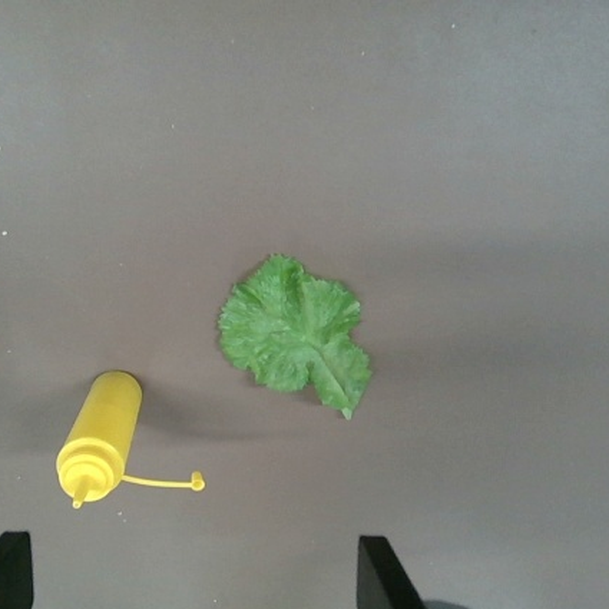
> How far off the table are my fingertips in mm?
346
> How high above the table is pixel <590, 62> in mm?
0
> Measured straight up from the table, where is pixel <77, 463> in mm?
150
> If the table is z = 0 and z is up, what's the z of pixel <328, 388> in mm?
21
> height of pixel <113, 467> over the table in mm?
141
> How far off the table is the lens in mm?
480
